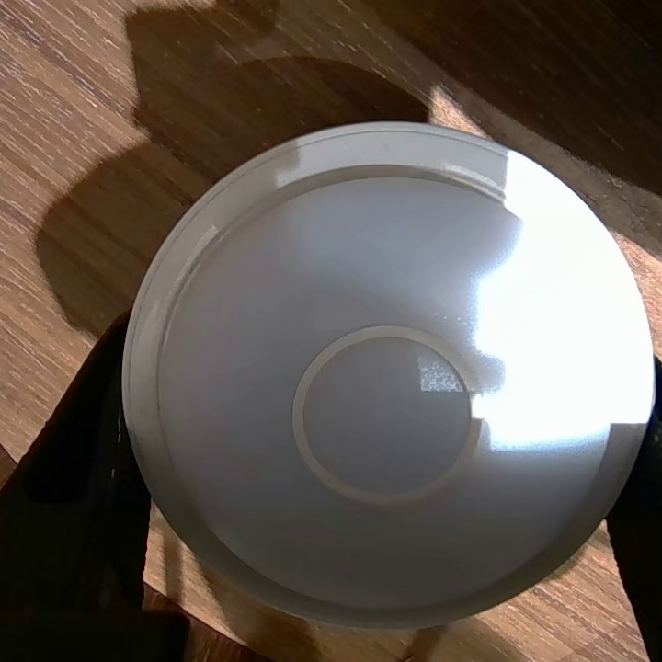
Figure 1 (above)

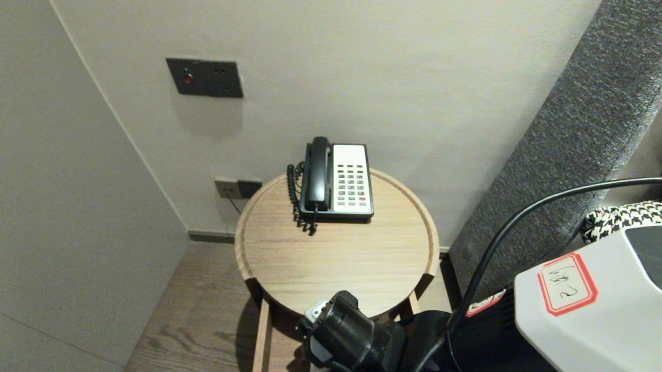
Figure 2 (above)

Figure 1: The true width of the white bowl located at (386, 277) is 68 millimetres.
